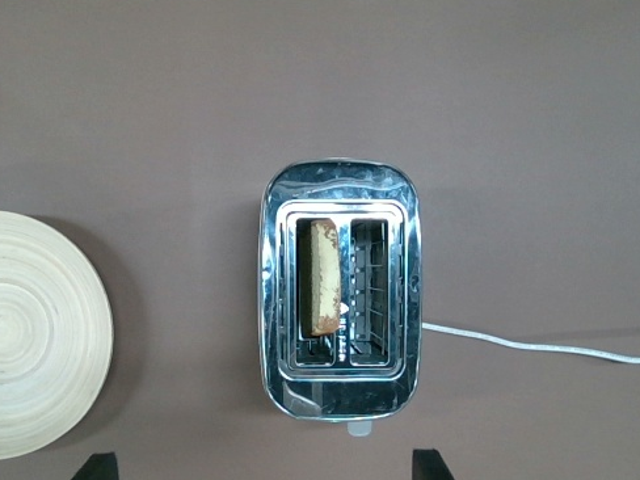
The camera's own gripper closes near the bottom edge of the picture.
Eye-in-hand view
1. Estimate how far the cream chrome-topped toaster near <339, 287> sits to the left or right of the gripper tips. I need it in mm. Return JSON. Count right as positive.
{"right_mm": 47}
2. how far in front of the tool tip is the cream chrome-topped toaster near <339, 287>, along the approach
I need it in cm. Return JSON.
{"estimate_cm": 27.6}
